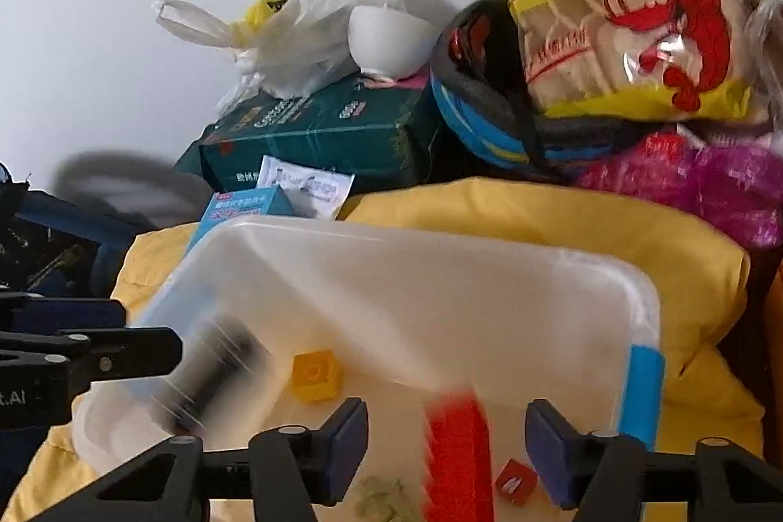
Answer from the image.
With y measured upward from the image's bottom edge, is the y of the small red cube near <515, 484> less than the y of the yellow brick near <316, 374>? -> yes
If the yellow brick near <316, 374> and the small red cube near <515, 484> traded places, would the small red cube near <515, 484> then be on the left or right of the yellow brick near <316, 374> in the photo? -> left
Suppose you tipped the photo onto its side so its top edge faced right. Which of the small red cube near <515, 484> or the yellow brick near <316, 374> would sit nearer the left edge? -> the small red cube
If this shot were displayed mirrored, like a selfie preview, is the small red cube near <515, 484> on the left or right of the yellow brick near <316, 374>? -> left
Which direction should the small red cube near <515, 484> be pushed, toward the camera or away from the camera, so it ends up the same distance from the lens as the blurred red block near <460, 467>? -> toward the camera
